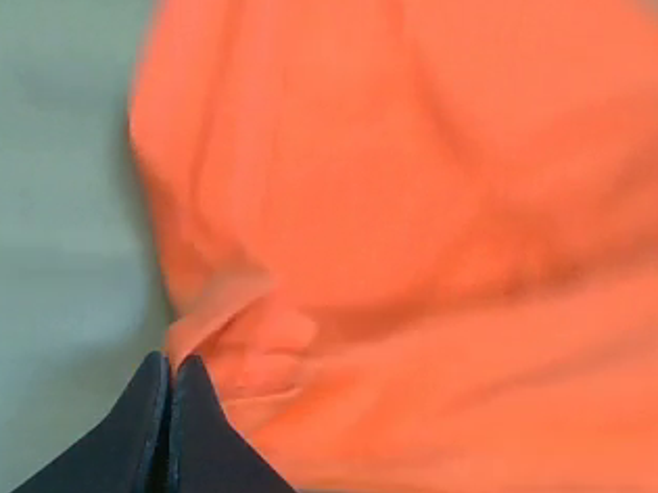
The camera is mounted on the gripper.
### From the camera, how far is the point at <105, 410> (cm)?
~26.6cm

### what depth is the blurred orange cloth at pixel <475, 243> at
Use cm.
~35.3cm

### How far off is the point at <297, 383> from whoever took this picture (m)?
~0.287m

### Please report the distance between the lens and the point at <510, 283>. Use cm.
~35.6cm

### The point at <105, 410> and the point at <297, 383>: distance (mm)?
~67mm

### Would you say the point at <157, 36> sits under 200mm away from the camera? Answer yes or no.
no

